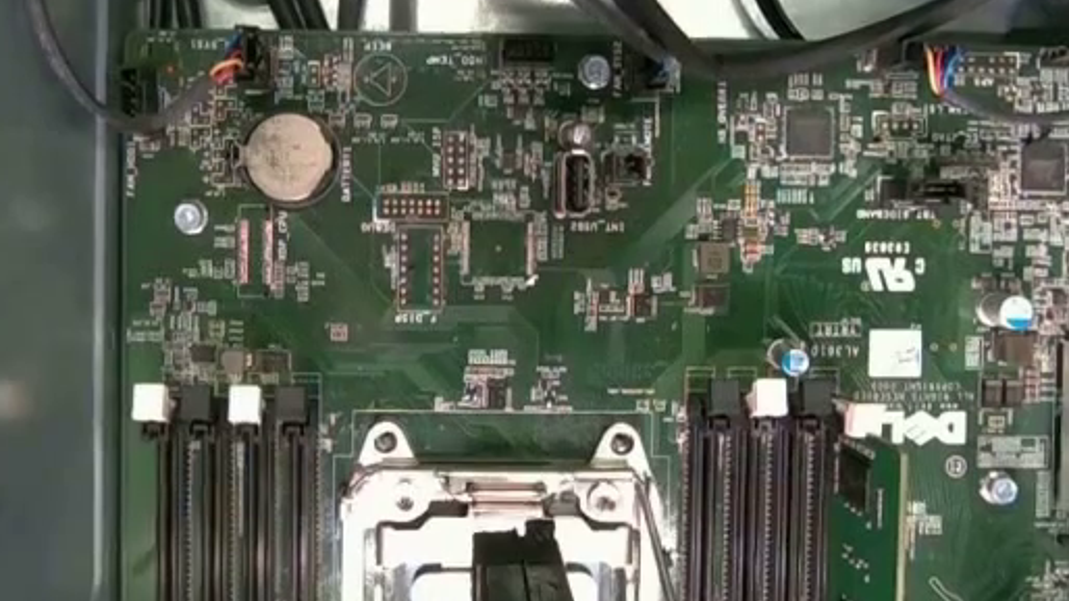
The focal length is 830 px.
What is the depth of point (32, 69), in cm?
15.6
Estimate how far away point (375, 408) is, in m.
0.195
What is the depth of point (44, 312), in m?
0.163
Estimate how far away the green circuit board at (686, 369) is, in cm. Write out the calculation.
Actual span ≈ 22.4 cm
Opposite edges: (122, 364), (1054, 373)
Span in the image = √((1054 − 122)² + (373 − 364)²) = 932 px
Depth = focal length × actual span ÷ span in the image = 830 × 22.4 ÷ 932 = 19.9 cm
